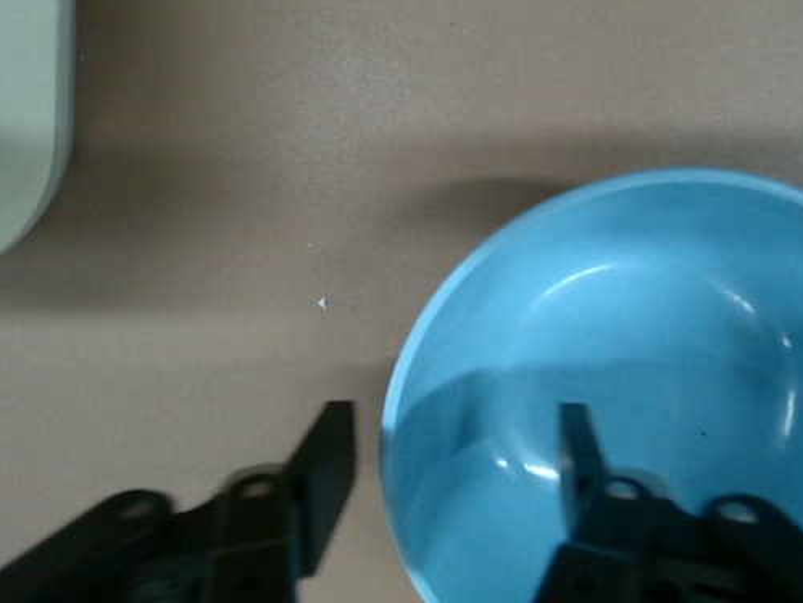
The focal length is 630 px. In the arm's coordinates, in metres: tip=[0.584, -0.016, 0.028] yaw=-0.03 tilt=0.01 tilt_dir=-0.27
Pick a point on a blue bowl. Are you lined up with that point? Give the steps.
Blue bowl: at (731, 329)
Going straight down, the gripper lands at: (455, 447)
Gap right in the picture ≈ 0.081 m
Gap up in the picture ≈ 0.027 m
Picture right, in the arm's axes = (cos(yaw), sin(yaw)) = (cos(-0.03), sin(-0.03)) = (1.000, -0.030)
Picture up, in the arm's axes = (-sin(yaw), cos(yaw)) = (0.030, 1.000)
Move = gap right * picture right + gap up * picture up = 0.081 * (1.000, -0.030) + 0.027 * (0.030, 1.000) = (0.082, 0.025) m
New position = tip + move = (0.584, -0.016) + (0.082, 0.025) = (0.666, 0.009) m
Distance to move = sqrt(0.082^2 + 0.025^2) = 0.086 m
Lined up (within 0.02 m)? 0.086 >= 0.02, so no
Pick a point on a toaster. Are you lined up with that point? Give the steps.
Toaster: at (15, 37)
Going straight down, the gripper lands at: (455, 447)
Gap right in the picture ≈ -0.096 m
Gap up in the picture ≈ 0.107 m
Picture right, in the arm's axes = (cos(yaw), sin(yaw)) = (cos(-0.03), sin(-0.03)) = (1.000, -0.030)
Picture up, in the arm's axes = (-sin(yaw), cos(yaw)) = (0.030, 1.000)
Move = gap right * picture right + gap up * picture up = -0.096 * (1.000, -0.030) + 0.107 * (0.030, 1.000) = (-0.093, 0.110) m
New position = tip + move = (0.584, -0.016) + (-0.093, 0.110) = (0.491, 0.094) m
Distance to move = sqrt((-0.093)^2 + 0.110^2) = 0.144 m
Lined up (within 0.02 m)? 0.144 >= 0.02, so no
